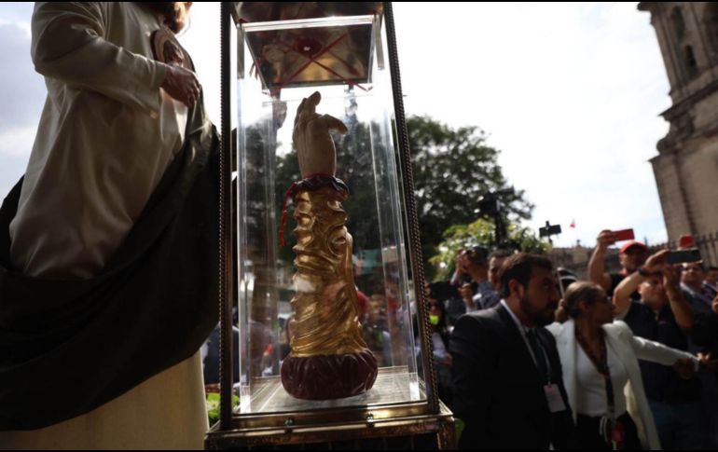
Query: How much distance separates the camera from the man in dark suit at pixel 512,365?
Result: 218 cm
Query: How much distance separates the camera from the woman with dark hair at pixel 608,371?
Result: 253 cm
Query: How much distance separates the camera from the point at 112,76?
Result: 144 cm
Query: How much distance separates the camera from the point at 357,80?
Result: 179 cm
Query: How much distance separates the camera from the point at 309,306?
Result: 150 cm
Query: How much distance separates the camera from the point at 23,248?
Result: 138 cm
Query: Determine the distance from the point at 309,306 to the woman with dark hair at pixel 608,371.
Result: 168 cm
